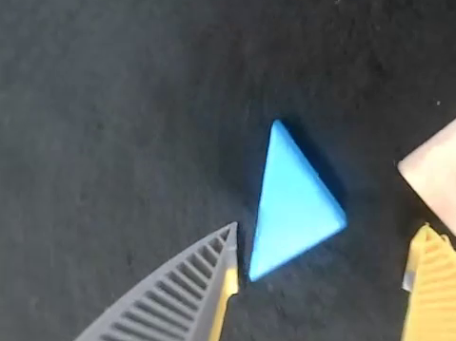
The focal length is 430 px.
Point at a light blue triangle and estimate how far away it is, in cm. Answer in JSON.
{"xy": [292, 203], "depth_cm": 11.2}
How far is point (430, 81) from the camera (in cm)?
10.7
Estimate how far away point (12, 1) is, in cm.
11.7
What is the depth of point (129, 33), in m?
0.115
